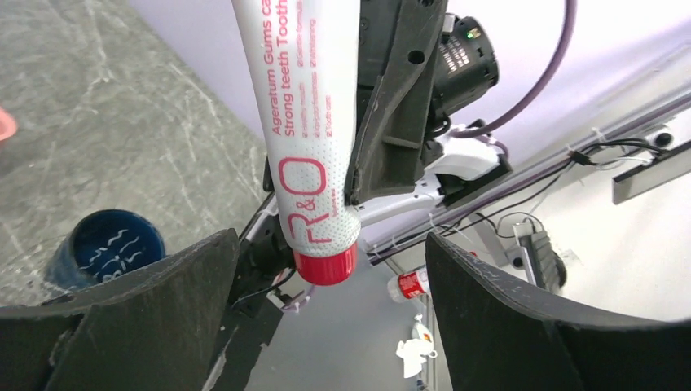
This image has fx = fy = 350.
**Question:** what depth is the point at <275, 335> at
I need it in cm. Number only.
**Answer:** 54.7

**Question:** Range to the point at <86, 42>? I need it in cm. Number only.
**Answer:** 55.3

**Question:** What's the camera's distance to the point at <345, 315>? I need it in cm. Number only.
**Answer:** 70.3

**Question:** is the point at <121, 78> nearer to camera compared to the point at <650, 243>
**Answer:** yep

